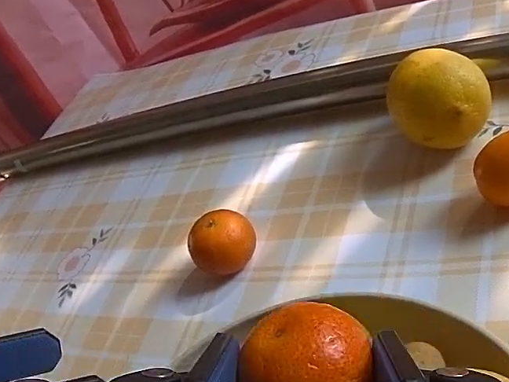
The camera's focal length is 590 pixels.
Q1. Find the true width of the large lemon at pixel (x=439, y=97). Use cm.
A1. ~5.6 centimeters.

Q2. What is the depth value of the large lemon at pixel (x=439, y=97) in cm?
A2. ~29.1 centimeters.

